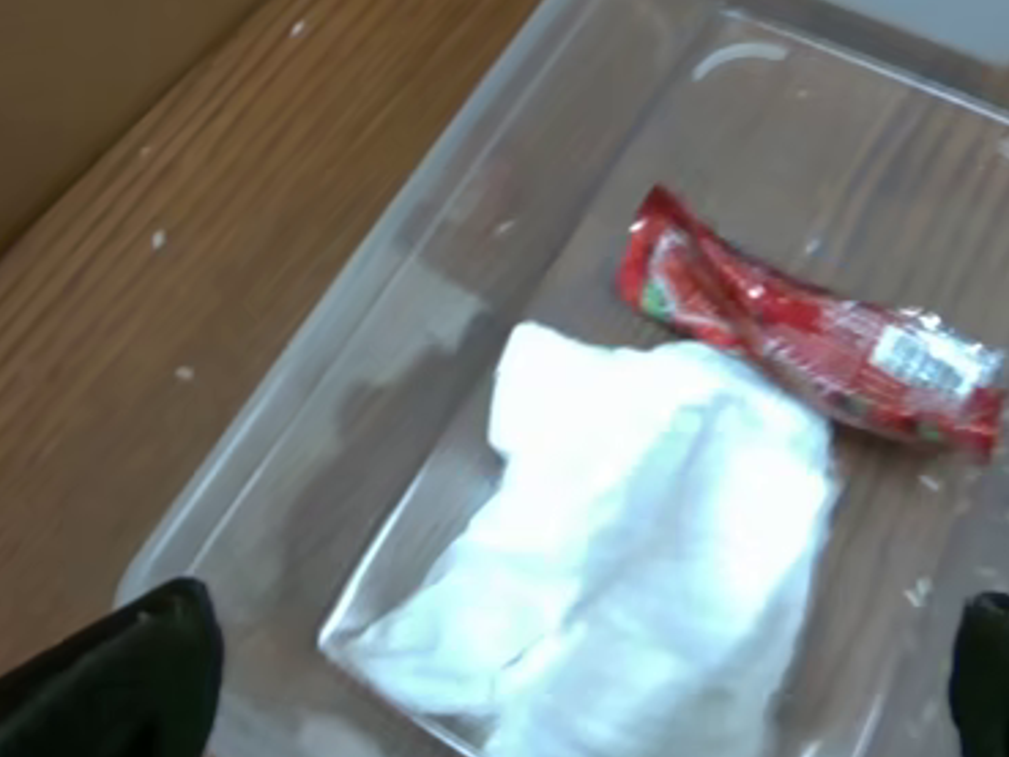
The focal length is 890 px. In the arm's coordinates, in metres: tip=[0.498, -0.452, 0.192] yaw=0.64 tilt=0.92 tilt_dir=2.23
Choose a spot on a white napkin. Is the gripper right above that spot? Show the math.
White napkin: pixel (597, 627)
Going straight down, the gripper lands at: (600, 704)
Error right in the picture ≈ -0.001 m
Error up in the picture ≈ 0.021 m
Picture right, in the arm's axes = (cos(yaw), sin(yaw)) = (cos(0.64), sin(0.64)) = (0.802, 0.597)
Picture up, in the arm's axes = (-sin(yaw), cos(yaw)) = (-0.597, 0.802)
Move = error right × picture right + error up × picture up = -0.001 × (0.802, 0.597) + 0.021 × (-0.597, 0.802) = (-0.013, 0.016) m
New position = tip + move = (0.498, -0.452) + (-0.013, 0.016) = (0.485, -0.436) m
Length of the move = √((-0.013)² + 0.016²) = 0.021 m
Lined up (within 0.02 m)? 0.021 ≥ 0.02, so no
